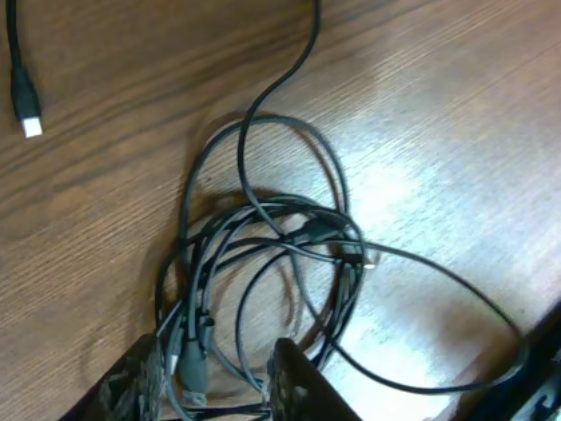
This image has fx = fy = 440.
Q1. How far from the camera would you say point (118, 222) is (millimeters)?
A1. 201

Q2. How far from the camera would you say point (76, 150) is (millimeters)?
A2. 185

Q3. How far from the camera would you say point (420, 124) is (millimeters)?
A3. 301

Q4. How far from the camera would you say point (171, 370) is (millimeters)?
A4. 217

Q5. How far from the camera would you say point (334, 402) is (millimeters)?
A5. 68

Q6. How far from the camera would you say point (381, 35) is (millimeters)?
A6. 269

